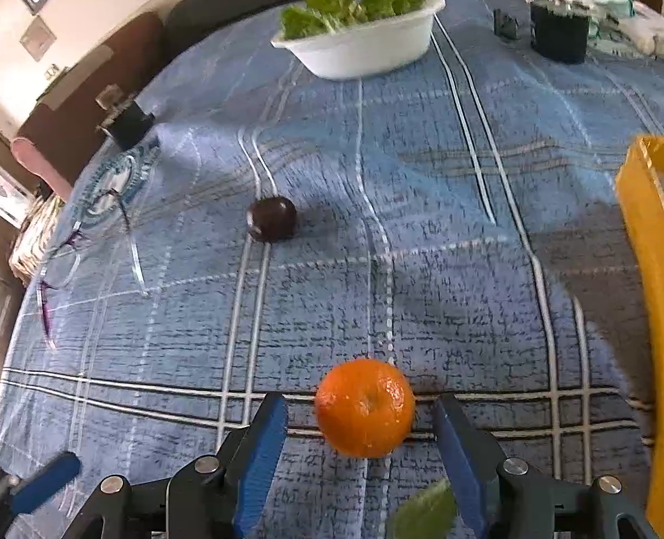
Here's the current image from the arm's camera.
Input: What's the depth to pixel 342,485? Answer in mm.
Output: approx. 119 mm
Input: What's the depth of pixel 638,256 in this frame? Answer in mm.
Output: approx. 113 mm
Input: How far from pixel 614,270 is pixel 342,485? Answer in mm.
Output: approx. 162 mm
Input: camera to pixel 587,308 distance pls
Answer in mm.
Output: approx. 119 mm
Input: Which is nearer to us in this shot, pixel 348,509 or pixel 513,187?
Output: pixel 348,509
Input: Work out how far pixel 629,195 is from the camera's viewpoint. Answer in mm.
Output: approx. 118 mm
